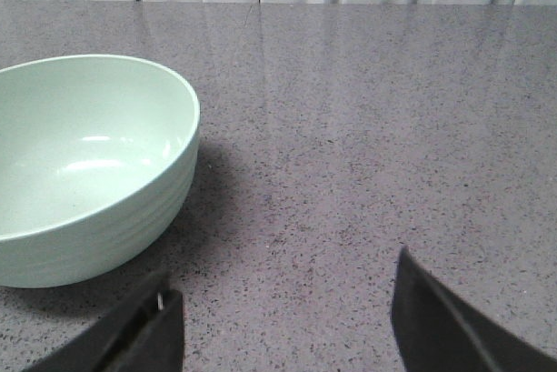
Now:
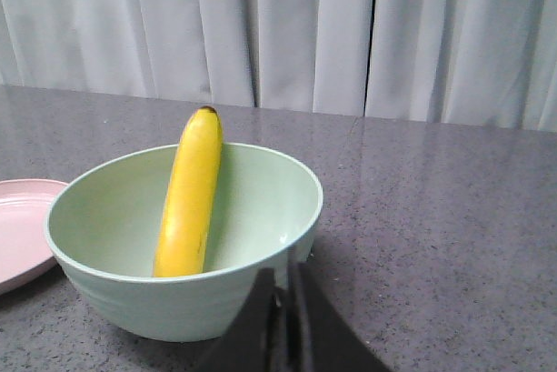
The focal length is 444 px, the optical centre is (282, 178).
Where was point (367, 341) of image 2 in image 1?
[267, 246]
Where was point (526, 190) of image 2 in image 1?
[418, 70]
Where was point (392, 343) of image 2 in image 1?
[290, 243]
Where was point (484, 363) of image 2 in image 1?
[375, 248]
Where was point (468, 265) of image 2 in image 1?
[362, 155]
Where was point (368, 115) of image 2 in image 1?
[263, 0]
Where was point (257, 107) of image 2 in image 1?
[139, 1]
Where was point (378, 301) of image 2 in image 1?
[277, 204]
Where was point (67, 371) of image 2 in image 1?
out of view
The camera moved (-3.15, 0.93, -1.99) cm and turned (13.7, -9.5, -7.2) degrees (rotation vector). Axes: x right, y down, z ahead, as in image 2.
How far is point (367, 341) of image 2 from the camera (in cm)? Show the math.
Match in image 1: (267, 246)
Lens distortion: small
With the camera's turn undone = (267, 246) rotated by (-13.7, 9.5, 7.2) degrees = (326, 364)
Parallax in x = 326 − 367 = -41 px
Pixels from centre = 326 − 282 = 44 px
Depth = (focal length × move right − pixels from centre × move ahead) / parallax = (444 × (-3.15) − 44 × (-1.99)) / (-41) = (-1398.6 − (-87.56)) / (-41) = -1311.04 / (-41) = 32.0 cm
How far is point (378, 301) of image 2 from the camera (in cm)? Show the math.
Match in image 1: (277, 204)
Lens distortion: small
With the camera's turn undone = (277, 204) rotated by (-13.7, 9.5, 7.2) degrees = (342, 319)
Parallax in x = 342 − 378 = -36 px
Pixels from centre = 342 − 282 = 60 px
Depth = (focal length × move right − pixels from centre × move ahead) / parallax = (444 × (-3.15) − 60 × (-1.99)) / (-36) = (-1398.6 − (-119.4)) / (-36) = -1279.2 / (-36) = 35.5 cm
